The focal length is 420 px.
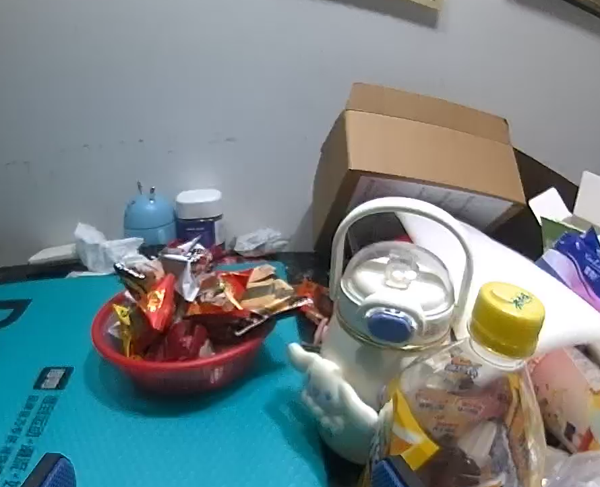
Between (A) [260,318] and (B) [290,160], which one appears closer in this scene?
(A) [260,318]

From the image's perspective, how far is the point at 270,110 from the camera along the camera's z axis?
2.032 ft

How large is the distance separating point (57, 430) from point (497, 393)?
1.120 feet

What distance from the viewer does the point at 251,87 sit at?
1.984 feet

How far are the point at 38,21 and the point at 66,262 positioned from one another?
0.423 metres

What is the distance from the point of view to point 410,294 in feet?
0.802

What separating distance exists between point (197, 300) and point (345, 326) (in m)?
0.134

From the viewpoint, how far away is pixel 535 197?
0.457 meters

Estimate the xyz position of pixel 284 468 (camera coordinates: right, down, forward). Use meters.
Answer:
(-0.007, 0.162, 0.270)

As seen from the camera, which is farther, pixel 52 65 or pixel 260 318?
pixel 52 65

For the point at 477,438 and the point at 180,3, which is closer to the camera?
the point at 477,438

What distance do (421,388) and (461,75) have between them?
2.013ft

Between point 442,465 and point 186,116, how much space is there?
0.594 m

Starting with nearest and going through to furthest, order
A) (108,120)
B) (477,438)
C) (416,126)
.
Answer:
1. (477,438)
2. (416,126)
3. (108,120)

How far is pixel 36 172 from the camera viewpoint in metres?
0.604

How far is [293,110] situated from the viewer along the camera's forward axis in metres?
0.622

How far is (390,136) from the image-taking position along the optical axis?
0.463m

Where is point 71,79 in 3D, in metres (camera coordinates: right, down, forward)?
(-0.343, -0.287, 0.561)

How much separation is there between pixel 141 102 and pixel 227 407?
0.485 metres

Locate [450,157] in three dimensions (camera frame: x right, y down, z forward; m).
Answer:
(0.178, -0.108, 0.466)

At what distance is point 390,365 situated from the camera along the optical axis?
0.813ft

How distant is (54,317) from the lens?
46.1 cm

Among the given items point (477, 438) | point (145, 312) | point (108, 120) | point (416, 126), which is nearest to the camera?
point (477, 438)
